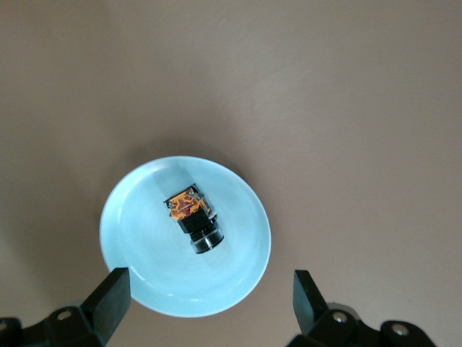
**Question:** Need the left-right offset of the switch seen at [194, 217] wrt the fingertips. Answer in a sentence.
**Answer:** Lining my fingers up with the switch seen at [194, 217] takes a sideways move of 2.6 centimeters left.

**Question:** in gripper frame, up/down to the switch seen at [194, 217]? Answer in a sentence.
**Answer:** On the wrist cam picture, the switch seen at [194, 217] is away from where the fingers aim, vertically, by 0.5 centimeters up.

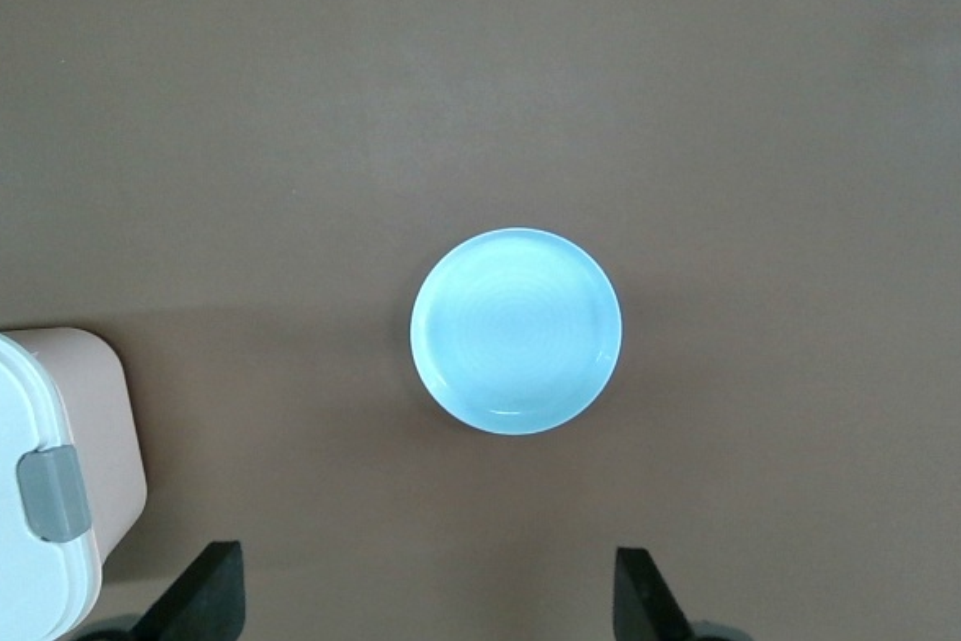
**Question:** Need the left-right offset of the white lidded box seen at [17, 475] wrt the fingertips. Answer in a sentence.
**Answer:** Lining my fingers up with the white lidded box takes a sideways move of 29.3 centimeters left.

**Question:** in gripper frame, up/down to the light blue plate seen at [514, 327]? Answer in a sentence.
**Answer:** On the wrist cam picture, the light blue plate is away from where the fingers aim, vertically, by 1.6 centimeters up.

